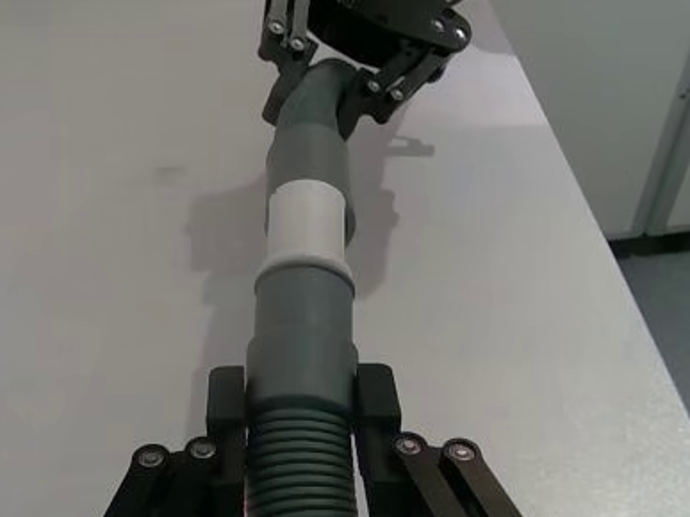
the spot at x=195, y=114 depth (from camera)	40.9 cm
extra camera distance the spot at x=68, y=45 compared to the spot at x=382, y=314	19.9 cm
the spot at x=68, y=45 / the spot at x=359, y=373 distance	41.4 cm
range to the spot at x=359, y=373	16.7 cm
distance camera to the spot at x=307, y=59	27.8 cm
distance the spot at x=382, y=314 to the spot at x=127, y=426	10.9 cm
